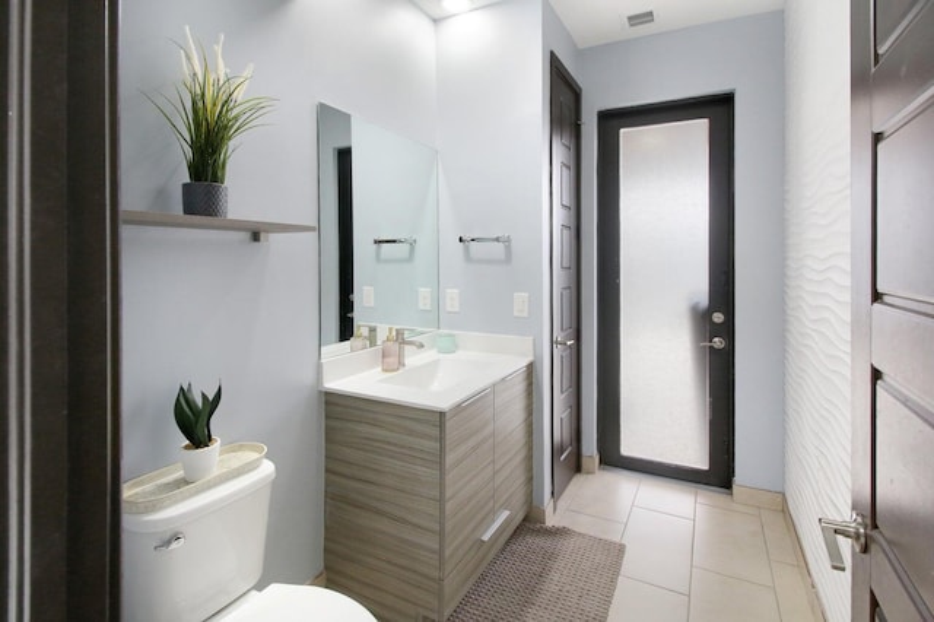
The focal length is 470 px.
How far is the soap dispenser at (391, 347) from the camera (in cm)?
221.9
